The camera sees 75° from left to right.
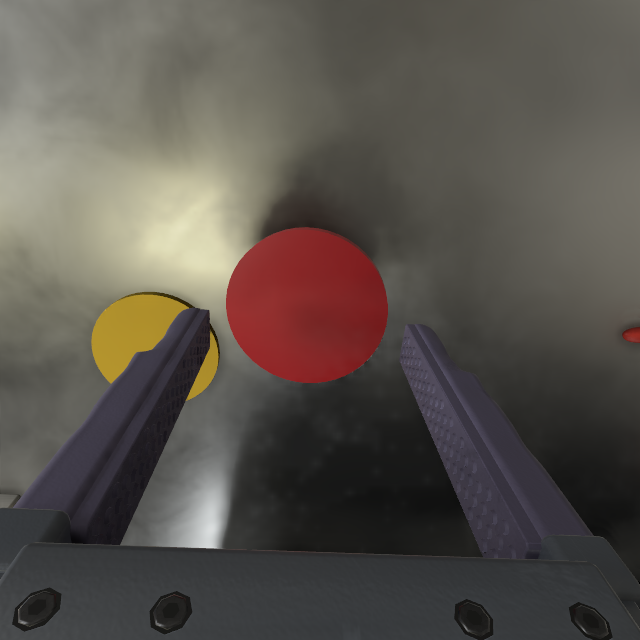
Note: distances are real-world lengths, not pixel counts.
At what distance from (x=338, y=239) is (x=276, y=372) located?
73mm

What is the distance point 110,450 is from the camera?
8.7cm

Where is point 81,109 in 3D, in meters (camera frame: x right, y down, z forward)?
(-0.118, -0.104, 0.208)

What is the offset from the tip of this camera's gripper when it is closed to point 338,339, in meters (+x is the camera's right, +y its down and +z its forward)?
(0.014, 0.003, 0.029)

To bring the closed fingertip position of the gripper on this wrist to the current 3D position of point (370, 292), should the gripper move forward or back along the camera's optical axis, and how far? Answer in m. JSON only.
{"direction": "forward", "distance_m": 0.020}

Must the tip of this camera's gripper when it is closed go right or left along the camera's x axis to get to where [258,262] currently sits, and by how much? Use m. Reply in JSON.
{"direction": "left", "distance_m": 0.023}

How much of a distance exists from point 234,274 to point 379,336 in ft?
0.240

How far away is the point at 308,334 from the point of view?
198mm

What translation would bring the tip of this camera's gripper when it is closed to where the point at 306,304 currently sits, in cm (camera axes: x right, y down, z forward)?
(-0.1, -1.3, 2.4)

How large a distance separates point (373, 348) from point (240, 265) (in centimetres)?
7.3

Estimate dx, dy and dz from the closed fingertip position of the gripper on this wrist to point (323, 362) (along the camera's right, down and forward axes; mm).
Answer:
(7, 14, 34)

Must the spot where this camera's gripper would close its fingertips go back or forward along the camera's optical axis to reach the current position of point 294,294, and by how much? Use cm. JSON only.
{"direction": "forward", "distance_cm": 2.3}

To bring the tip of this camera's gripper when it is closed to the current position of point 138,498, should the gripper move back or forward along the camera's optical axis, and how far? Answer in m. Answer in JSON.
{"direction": "back", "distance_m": 0.073}

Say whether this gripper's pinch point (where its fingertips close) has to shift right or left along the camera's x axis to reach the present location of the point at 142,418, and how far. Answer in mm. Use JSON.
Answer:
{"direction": "left", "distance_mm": 37}

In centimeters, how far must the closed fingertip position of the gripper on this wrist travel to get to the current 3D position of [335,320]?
2.9

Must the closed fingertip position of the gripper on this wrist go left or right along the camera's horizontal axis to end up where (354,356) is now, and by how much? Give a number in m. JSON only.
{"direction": "right", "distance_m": 0.022}

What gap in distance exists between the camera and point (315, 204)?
0.753 feet

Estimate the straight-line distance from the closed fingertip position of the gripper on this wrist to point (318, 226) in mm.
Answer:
89

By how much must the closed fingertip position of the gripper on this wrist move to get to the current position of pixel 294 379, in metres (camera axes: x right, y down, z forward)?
(-0.008, 0.024, 0.041)

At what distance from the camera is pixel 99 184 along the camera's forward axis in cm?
22.2
